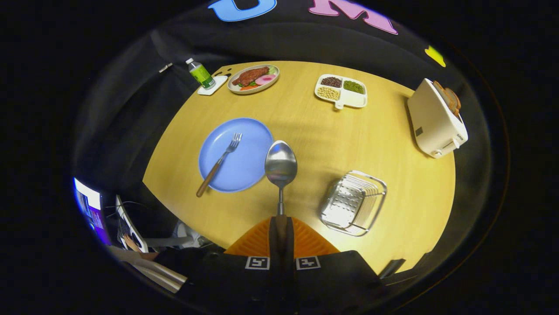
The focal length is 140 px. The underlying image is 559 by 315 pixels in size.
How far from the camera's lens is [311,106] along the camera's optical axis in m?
0.363

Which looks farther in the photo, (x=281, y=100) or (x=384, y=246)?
(x=281, y=100)

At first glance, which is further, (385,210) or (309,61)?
(309,61)

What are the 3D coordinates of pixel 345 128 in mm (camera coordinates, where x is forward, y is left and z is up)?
(318, -151, 98)

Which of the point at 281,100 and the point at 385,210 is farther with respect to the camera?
the point at 281,100

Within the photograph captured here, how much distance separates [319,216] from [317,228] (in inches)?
1.07

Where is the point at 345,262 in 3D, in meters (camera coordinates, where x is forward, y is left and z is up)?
(0.056, -0.035, -0.064)

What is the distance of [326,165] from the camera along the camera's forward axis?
293 millimetres

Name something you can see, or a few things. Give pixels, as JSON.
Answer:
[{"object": "spoon", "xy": [281, 165]}]

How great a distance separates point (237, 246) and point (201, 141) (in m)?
0.400

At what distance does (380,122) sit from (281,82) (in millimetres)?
357

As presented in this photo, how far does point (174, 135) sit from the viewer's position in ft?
1.425

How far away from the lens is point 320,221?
255mm

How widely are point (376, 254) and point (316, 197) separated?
0.709 feet

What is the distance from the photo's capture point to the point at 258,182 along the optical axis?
0.306 m

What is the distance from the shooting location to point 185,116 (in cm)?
46.4

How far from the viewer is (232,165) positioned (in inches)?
12.82

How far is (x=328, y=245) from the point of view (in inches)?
3.25
